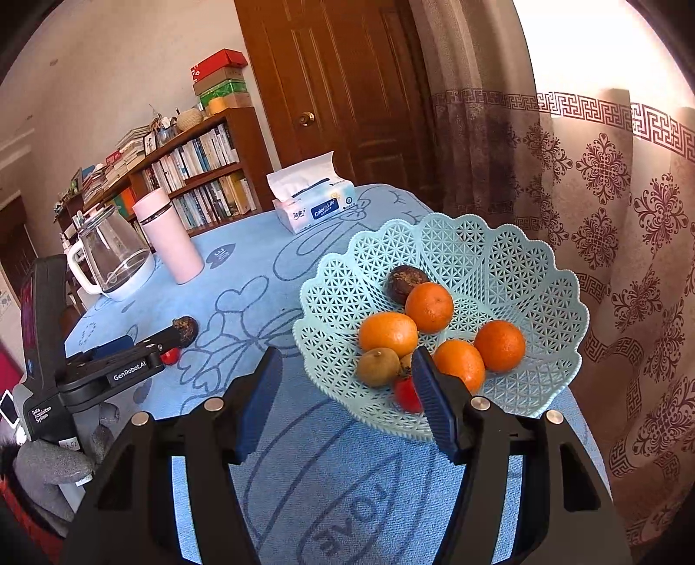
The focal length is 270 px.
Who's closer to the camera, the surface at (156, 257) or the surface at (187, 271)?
The surface at (187, 271)
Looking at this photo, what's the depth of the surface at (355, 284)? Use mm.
Approximately 242 mm
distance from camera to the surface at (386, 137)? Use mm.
Approximately 1090 mm
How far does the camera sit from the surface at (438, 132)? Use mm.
Approximately 859 mm
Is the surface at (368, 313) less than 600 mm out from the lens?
Yes
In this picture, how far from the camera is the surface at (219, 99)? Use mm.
Approximately 863 mm
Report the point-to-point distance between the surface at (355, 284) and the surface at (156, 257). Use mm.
Approximately 552 mm
